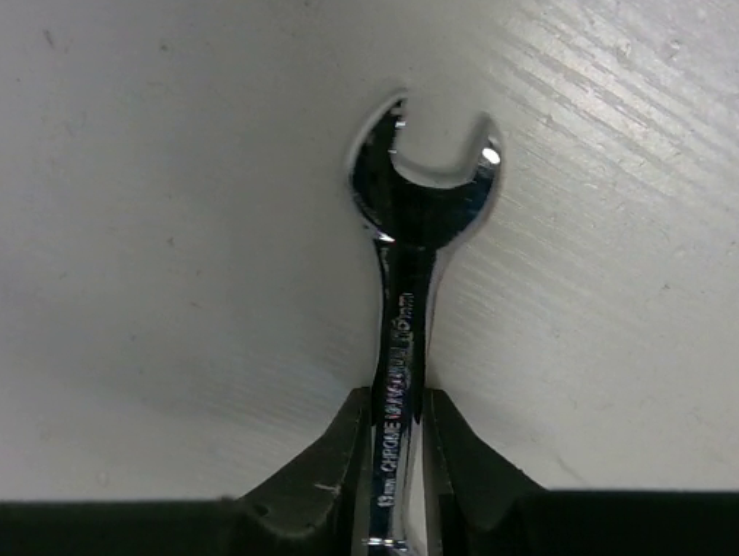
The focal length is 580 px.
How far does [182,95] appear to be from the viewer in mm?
114

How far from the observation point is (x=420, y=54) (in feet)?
0.35

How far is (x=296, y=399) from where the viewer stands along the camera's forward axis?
0.15 meters

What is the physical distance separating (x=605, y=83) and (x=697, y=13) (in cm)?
1.8

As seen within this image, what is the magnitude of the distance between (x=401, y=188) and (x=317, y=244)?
0.02m

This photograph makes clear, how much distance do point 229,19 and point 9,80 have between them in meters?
0.05

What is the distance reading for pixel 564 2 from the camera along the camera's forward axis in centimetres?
10.1

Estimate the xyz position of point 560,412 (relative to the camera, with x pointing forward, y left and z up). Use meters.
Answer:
(0.145, -0.050, -0.035)

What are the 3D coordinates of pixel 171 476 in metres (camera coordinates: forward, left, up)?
(0.167, 0.058, -0.058)

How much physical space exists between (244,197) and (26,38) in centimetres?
4.7

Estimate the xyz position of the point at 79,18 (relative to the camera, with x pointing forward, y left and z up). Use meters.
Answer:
(0.109, 0.052, 0.047)

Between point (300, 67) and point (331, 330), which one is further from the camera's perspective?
point (331, 330)

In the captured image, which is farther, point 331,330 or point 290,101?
point 331,330

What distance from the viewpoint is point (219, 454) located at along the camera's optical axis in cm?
16.1

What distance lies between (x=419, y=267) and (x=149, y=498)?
11.7 centimetres

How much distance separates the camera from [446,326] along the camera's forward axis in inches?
5.31

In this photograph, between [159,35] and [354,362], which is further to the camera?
[354,362]

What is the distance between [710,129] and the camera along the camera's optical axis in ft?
0.36

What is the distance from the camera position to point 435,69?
0.11 meters

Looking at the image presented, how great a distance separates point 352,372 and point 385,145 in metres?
0.06

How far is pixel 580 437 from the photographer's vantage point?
0.488 ft
